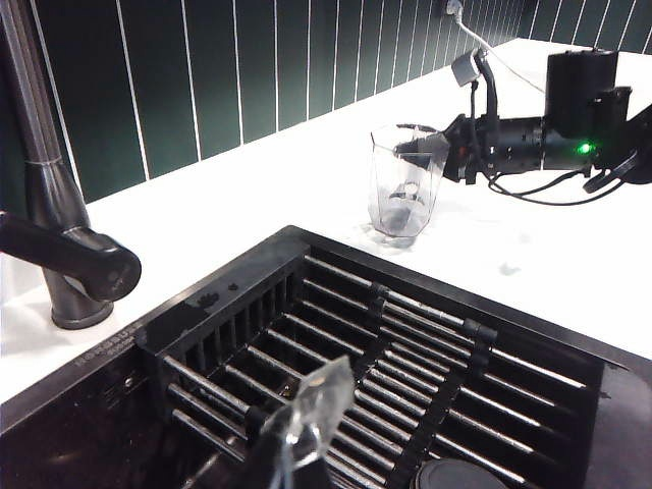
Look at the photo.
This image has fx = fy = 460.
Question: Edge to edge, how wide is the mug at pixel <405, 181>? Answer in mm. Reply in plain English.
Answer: The real-world width of the mug at pixel <405, 181> is close to 71 mm.

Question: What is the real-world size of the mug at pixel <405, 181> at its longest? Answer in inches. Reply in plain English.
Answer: Lengthwise, the mug at pixel <405, 181> comes in at around 4.8 in.

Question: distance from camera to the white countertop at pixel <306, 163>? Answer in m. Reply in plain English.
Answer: The white countertop at pixel <306, 163> appears at a camera distance of 0.745 m.

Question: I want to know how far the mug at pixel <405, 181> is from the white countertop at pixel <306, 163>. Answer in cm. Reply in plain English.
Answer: Between the mug at pixel <405, 181> and the white countertop at pixel <306, 163>, the distance is 31.1 cm.

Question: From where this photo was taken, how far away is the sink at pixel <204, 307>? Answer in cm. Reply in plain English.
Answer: The sink at pixel <204, 307> is at a depth of 41.4 cm.

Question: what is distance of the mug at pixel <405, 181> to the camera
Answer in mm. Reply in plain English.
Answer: The camera is separated from the mug at pixel <405, 181> by 465 mm.

